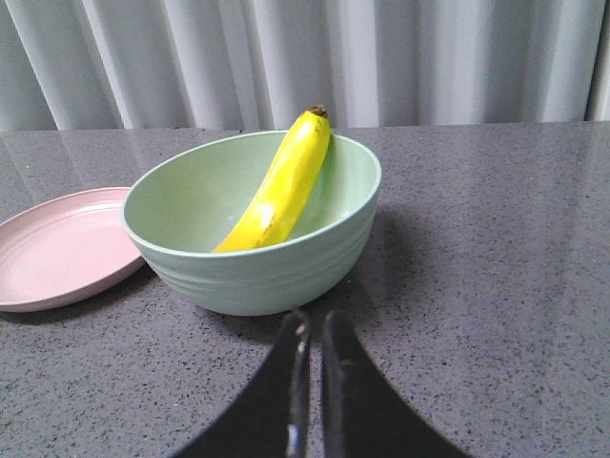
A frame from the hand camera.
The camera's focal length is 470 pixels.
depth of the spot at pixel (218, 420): 7.3 cm
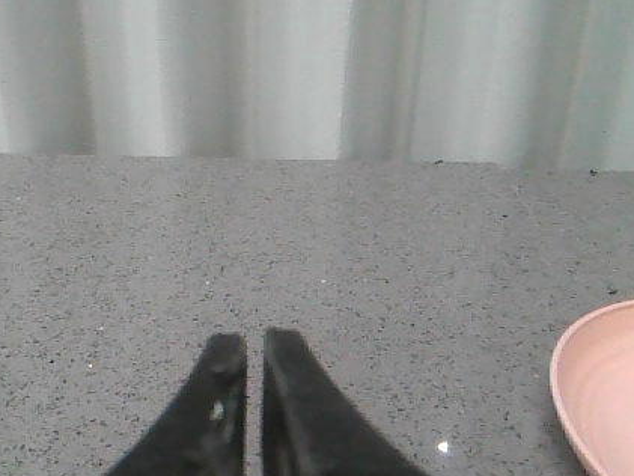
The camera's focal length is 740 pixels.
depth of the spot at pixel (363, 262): 51.1 cm
